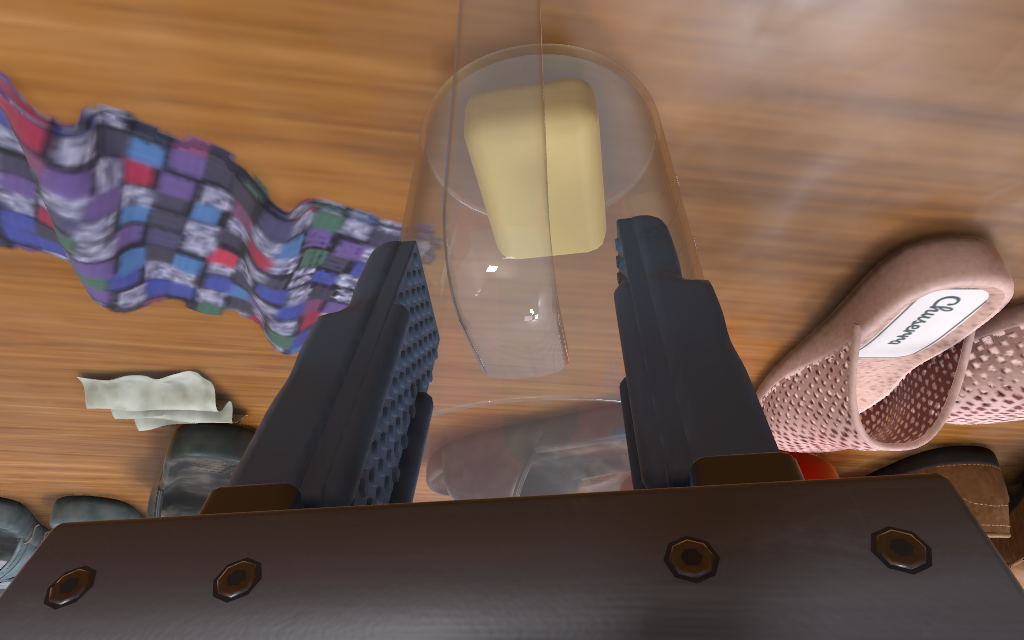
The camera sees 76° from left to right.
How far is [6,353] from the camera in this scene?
0.438 metres

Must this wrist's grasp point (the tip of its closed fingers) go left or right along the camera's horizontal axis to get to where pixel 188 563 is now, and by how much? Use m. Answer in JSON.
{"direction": "left", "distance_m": 0.035}

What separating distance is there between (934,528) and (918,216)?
316mm

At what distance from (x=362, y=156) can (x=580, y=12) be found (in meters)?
0.112

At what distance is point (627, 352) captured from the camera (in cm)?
10.5

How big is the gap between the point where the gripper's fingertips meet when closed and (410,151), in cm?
15.3

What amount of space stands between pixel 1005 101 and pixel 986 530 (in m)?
0.446

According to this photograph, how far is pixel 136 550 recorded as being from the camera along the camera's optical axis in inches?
2.71

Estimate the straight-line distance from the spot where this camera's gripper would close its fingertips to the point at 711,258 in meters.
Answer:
0.224

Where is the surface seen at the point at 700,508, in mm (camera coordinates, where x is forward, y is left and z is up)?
(64, -18, -18)

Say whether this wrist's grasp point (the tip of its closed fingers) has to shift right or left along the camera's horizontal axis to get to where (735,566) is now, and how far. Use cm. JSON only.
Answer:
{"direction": "right", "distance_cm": 1.7}

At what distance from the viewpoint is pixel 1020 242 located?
1.113ft

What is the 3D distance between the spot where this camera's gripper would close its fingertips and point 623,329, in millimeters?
47

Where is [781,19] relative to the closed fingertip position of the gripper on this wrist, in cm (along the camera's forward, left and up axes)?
(7.8, -9.2, 9.7)

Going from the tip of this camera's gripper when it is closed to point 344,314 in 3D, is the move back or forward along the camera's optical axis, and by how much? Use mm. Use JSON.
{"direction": "back", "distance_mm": 31}

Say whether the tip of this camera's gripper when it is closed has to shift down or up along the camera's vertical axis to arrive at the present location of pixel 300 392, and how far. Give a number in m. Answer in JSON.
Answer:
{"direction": "down", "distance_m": 0.020}

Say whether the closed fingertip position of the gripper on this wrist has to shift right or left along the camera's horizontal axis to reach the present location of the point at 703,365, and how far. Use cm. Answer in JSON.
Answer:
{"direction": "right", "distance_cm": 2.5}

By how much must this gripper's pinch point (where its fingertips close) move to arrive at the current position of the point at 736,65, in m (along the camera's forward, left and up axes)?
(0.094, -0.082, 0.087)

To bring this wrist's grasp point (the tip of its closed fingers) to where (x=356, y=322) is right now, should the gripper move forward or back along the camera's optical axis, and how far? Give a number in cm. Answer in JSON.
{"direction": "back", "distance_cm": 3.4}

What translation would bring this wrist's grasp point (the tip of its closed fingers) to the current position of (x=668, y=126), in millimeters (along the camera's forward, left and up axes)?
(119, -62, 71)
